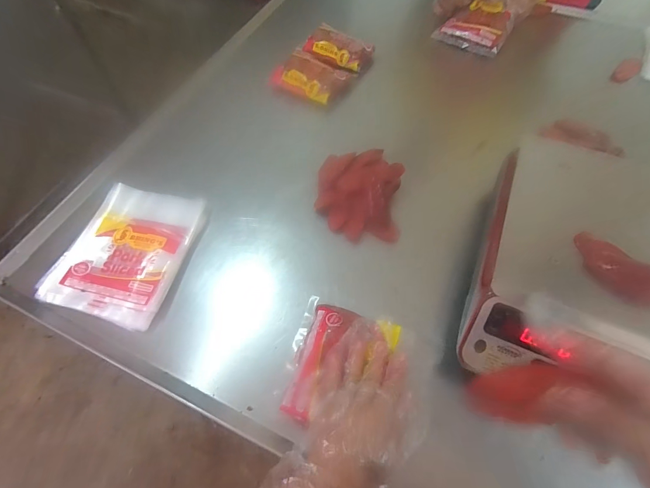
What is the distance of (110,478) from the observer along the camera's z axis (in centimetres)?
107.4

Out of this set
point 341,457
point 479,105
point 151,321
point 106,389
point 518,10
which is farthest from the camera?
point 106,389

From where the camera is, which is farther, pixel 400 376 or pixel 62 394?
pixel 62 394

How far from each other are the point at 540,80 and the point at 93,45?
2.302m

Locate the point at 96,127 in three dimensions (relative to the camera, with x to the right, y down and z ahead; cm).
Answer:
(-140.1, -71.2, 203.5)

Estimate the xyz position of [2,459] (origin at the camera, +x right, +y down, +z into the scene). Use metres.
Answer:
(-1.088, 0.725, 1.118)

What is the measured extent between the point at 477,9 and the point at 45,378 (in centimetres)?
176.1

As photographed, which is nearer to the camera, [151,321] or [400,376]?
[400,376]

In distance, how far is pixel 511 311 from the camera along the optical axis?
345 millimetres

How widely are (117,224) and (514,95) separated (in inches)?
45.46

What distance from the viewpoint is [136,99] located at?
7.134ft

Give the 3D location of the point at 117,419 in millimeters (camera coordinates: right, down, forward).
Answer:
(-716, 605, 1146)

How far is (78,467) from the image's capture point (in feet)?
3.577

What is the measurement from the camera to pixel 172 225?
49.6 centimetres

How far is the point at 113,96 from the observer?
206.1 centimetres

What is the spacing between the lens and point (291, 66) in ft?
2.080

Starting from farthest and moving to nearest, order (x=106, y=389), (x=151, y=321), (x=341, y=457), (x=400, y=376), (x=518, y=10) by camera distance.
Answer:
(x=106, y=389) > (x=518, y=10) > (x=151, y=321) > (x=400, y=376) > (x=341, y=457)

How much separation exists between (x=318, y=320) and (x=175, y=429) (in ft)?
3.354

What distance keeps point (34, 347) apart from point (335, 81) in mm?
1441

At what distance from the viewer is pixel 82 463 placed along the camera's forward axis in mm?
1097

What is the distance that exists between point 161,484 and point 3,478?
0.542m

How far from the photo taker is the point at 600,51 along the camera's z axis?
30.81 inches

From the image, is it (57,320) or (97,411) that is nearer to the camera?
(57,320)
